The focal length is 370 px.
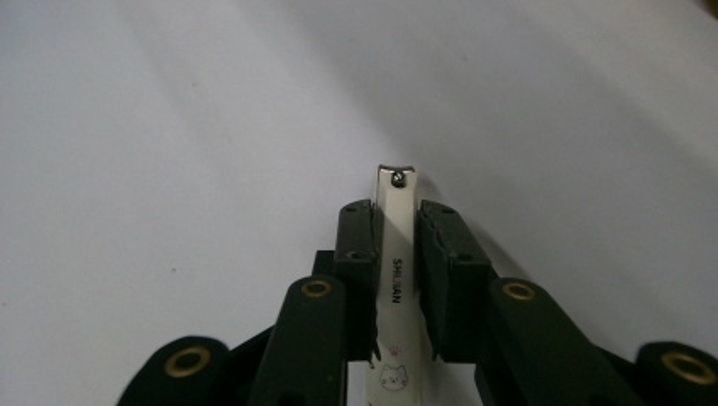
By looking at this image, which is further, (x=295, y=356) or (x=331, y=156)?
(x=331, y=156)

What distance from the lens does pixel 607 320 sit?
10.2 centimetres

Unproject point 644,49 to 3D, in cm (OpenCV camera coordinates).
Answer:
(9.8, -5.3, 12.6)

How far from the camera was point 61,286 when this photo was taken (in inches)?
5.12

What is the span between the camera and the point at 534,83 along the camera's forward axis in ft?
0.418

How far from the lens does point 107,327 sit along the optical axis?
0.403ft

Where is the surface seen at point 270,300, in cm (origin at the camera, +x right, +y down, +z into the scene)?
(-2.8, 3.1, 11.7)

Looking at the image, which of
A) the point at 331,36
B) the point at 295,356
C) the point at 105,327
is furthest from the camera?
the point at 331,36

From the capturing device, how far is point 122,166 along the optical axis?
0.468ft

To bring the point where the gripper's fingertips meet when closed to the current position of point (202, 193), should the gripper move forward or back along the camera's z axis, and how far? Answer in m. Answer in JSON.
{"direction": "forward", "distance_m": 0.021}

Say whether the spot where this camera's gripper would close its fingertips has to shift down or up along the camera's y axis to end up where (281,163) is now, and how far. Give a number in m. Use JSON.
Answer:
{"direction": "up", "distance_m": 0.021}

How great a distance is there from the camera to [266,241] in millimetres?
124

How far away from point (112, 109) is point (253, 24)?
0.069 m

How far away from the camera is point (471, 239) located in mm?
77

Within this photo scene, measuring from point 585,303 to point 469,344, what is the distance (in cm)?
5.3

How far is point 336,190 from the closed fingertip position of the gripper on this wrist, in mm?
24

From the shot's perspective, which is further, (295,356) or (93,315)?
(93,315)

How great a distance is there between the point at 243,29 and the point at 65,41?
8.9 cm

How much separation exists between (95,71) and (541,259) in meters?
0.193

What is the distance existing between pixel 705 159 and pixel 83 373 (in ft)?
0.679

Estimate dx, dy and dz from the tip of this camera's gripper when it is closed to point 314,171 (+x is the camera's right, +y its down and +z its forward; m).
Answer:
(-0.024, -0.017, 0.017)

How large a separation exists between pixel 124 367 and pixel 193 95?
102 mm

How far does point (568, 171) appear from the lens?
0.382ft

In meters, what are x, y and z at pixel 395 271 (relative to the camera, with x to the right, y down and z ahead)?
(0.008, 0.016, 0.084)

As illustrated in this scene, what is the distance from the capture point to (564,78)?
0.127 m

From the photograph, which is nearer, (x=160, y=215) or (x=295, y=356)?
(x=295, y=356)

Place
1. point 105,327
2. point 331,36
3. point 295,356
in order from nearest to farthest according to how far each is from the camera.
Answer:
point 295,356 → point 105,327 → point 331,36
